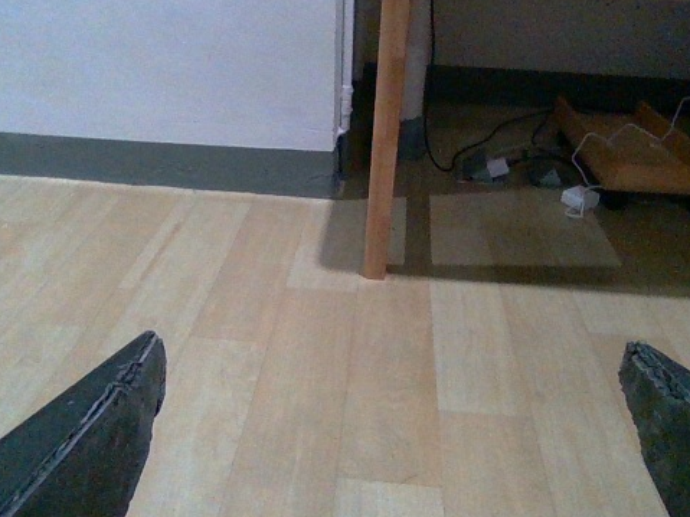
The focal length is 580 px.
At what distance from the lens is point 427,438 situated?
2.373 ft

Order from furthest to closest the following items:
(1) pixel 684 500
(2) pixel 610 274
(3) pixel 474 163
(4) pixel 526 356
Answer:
(3) pixel 474 163, (2) pixel 610 274, (4) pixel 526 356, (1) pixel 684 500

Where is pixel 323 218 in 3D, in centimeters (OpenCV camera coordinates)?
(-4.4, -8.2, 116.2)

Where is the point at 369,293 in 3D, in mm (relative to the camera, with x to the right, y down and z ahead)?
(41, 57, 968)

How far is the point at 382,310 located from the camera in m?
0.93

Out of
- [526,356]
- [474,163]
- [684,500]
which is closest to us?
[684,500]

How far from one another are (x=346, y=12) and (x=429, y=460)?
0.75m

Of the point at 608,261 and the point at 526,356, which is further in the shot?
the point at 608,261

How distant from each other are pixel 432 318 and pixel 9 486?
871 mm

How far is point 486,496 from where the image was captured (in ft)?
2.16

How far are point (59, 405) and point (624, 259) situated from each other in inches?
44.82

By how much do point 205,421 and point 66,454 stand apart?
706mm

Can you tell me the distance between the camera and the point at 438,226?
3.768ft

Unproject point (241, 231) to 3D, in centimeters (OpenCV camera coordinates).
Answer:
(-20.1, -5.4, 111.2)

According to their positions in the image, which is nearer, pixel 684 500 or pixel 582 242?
pixel 684 500

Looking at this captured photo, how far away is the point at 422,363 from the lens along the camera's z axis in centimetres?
83.4

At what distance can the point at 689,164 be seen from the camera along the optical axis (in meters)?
1.21

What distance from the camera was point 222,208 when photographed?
1.18m

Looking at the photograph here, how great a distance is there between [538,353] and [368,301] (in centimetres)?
27.4

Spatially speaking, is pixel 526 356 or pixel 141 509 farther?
pixel 526 356

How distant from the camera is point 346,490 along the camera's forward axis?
2.172 ft

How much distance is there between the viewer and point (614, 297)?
0.97 meters

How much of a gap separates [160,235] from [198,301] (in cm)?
22.4
